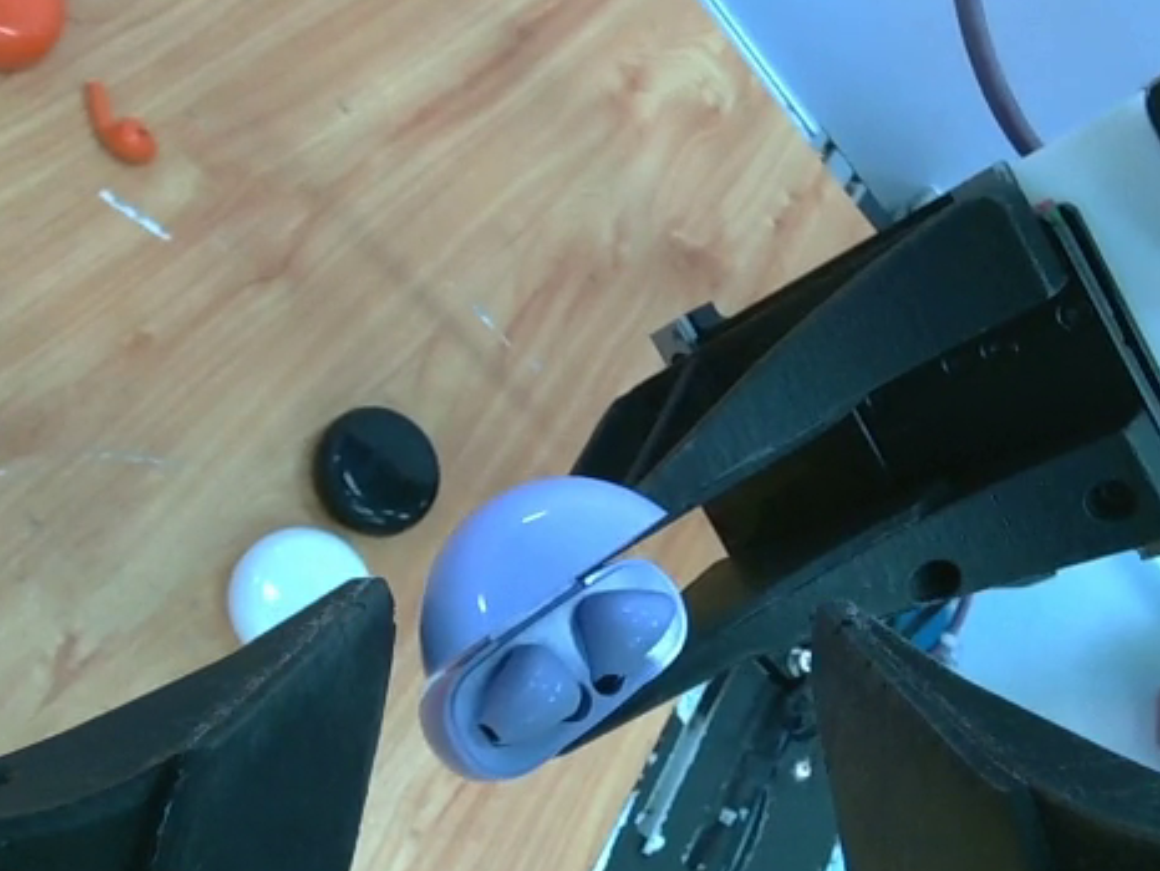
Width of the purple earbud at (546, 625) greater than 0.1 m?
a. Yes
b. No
b
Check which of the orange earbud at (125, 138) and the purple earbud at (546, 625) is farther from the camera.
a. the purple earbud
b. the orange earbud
b
